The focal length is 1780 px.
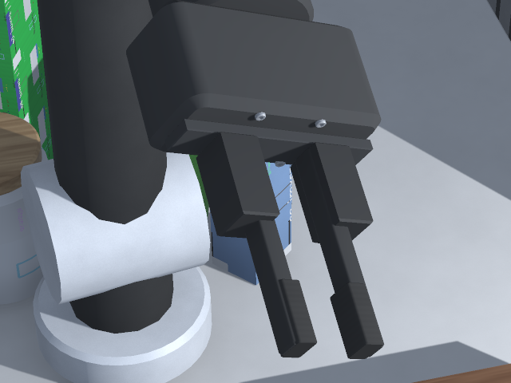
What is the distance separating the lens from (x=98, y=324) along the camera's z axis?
1209 mm

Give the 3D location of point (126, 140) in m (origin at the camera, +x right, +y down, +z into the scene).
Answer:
(-0.079, -0.031, 1.092)

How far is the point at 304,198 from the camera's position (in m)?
0.820

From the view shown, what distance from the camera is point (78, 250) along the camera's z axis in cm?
113.4

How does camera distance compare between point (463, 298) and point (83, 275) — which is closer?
point (83, 275)

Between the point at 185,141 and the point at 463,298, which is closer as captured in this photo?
the point at 185,141

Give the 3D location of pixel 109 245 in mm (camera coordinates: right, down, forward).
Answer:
(-93, 35, 1141)

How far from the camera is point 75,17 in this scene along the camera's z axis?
1.021 metres

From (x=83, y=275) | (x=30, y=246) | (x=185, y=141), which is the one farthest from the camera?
(x=30, y=246)

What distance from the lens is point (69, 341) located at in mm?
1205

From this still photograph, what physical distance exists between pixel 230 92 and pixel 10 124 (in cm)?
48.6

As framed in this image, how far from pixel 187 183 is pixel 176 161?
0.056 feet

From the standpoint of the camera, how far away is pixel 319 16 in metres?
1.532

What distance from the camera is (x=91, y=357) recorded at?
119.6 centimetres

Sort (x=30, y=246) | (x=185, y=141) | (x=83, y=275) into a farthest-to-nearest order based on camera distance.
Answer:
(x=30, y=246) > (x=83, y=275) > (x=185, y=141)

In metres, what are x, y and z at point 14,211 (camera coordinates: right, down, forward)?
(-0.165, 0.013, 1.219)

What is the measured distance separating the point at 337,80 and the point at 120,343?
1.397 feet

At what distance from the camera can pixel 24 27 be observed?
1.267 m

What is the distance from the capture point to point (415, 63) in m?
1.482

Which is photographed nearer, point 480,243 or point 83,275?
point 83,275

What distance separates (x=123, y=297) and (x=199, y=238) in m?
0.070

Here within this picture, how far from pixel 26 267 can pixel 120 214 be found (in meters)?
0.151

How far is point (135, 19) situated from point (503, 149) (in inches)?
18.08
